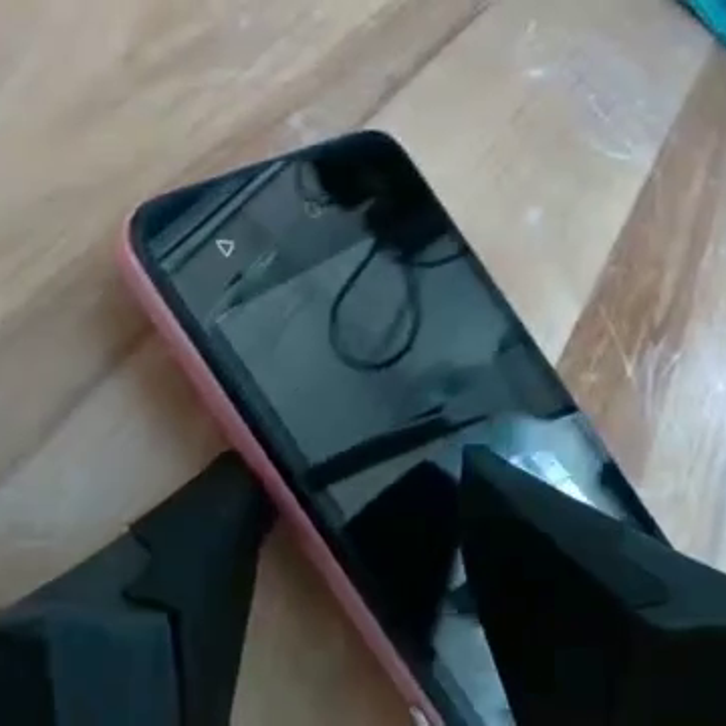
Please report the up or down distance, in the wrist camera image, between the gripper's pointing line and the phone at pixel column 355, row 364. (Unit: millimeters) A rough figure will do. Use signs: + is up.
22

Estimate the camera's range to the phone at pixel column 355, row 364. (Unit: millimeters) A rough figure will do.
101

